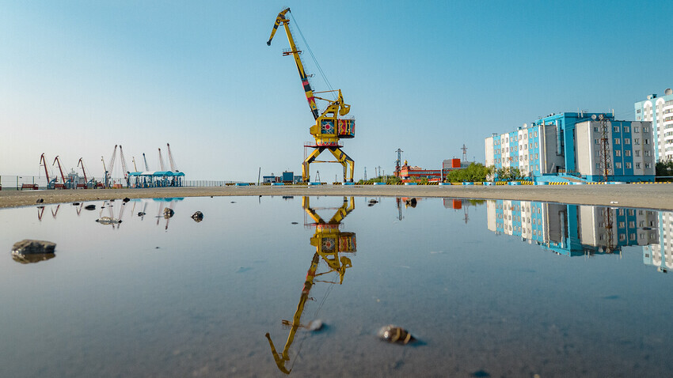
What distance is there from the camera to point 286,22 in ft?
195

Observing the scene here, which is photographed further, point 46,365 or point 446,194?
point 446,194

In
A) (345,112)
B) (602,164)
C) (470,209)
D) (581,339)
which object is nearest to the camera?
(581,339)

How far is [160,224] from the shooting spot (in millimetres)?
8812

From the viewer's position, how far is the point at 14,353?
207 centimetres

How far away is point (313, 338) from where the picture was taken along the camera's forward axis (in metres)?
2.26

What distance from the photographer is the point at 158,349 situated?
211cm

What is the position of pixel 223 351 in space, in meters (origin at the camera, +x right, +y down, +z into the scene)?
(-0.72, 1.04, 2.07)

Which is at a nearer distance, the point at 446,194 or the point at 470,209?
the point at 470,209

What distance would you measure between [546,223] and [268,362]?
8543 mm

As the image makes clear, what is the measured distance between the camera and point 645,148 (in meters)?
75.8

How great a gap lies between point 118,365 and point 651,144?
4164 inches

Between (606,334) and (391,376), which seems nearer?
(391,376)

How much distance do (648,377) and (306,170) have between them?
58.0 m

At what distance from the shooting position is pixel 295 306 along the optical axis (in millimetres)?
2877

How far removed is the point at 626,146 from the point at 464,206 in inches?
3445

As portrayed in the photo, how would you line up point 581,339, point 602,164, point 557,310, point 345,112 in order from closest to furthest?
1. point 581,339
2. point 557,310
3. point 345,112
4. point 602,164

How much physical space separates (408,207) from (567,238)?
7.89 metres

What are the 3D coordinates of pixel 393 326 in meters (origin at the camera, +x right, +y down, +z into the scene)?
(0.42, 1.01, 2.40)

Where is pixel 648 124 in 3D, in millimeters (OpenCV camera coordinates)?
(73417, -15167, 76438)

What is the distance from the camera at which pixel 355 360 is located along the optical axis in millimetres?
1992

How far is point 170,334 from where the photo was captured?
2.32 meters

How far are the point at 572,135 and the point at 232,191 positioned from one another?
81.2 meters
